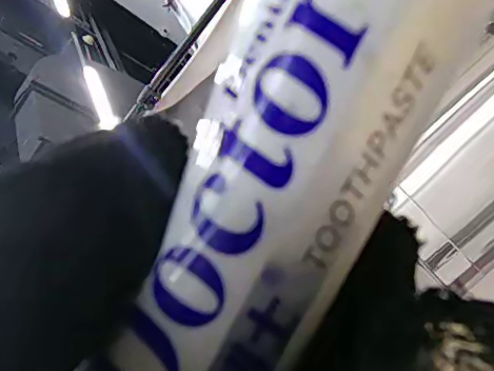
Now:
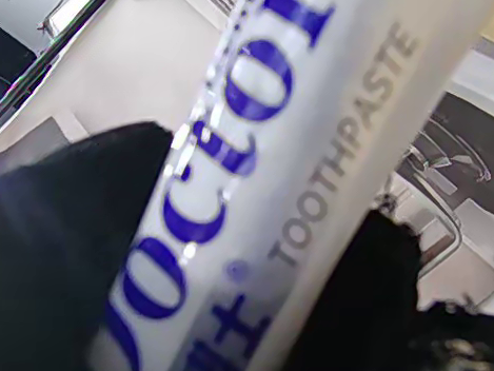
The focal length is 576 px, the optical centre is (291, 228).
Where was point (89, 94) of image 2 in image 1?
hidden
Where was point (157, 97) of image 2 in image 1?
hidden
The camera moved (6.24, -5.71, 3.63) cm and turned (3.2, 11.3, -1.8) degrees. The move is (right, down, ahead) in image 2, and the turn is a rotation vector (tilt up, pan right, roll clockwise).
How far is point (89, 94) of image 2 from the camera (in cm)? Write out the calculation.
Same point in image 1: hidden, so can't triangulate
Depth by eye: about 88.2 cm
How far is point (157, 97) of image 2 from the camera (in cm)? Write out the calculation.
Same point in image 1: hidden, so can't triangulate
Depth by eye: about 81.6 cm
